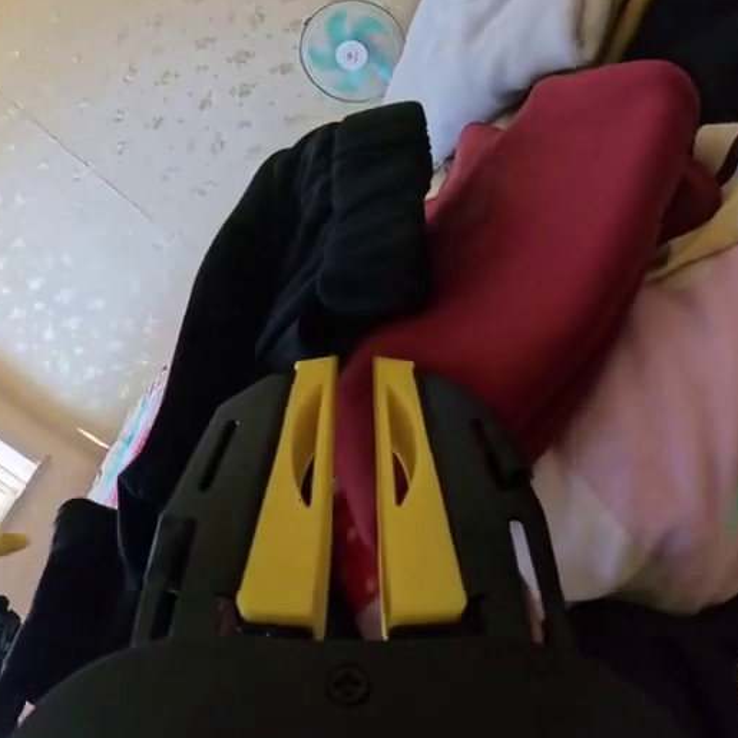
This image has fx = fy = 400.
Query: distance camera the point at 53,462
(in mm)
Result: 1755 mm
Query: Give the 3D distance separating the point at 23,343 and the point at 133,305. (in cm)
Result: 73.1 cm
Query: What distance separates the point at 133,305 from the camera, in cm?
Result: 169.7 cm
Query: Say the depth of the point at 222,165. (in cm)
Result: 149.6 cm
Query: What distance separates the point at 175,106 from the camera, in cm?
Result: 133.4 cm
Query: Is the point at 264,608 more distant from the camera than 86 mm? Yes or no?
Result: no
